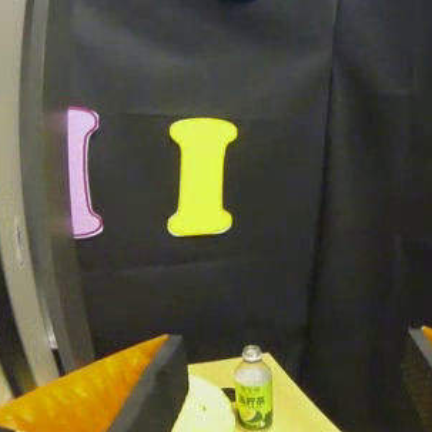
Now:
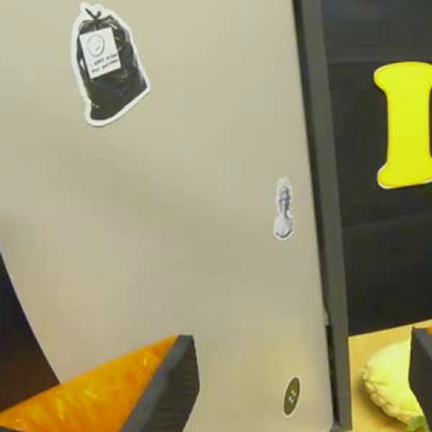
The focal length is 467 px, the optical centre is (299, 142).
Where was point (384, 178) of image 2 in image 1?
[174, 227]
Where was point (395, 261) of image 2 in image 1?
[180, 304]
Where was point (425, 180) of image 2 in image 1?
[217, 230]
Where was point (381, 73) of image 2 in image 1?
[177, 127]
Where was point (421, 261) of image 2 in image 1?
[215, 309]
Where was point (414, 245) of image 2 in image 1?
[207, 293]
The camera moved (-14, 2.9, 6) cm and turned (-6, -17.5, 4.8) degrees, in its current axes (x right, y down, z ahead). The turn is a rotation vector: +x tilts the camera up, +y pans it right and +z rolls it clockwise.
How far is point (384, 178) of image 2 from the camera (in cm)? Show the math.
Same point in image 1: (174, 227)
Lens distortion: too large to triangulate
Depth ≈ 111.3 cm
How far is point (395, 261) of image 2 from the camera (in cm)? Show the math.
Same point in image 1: (180, 304)
Lens distortion: too large to triangulate
Depth ≈ 116.8 cm
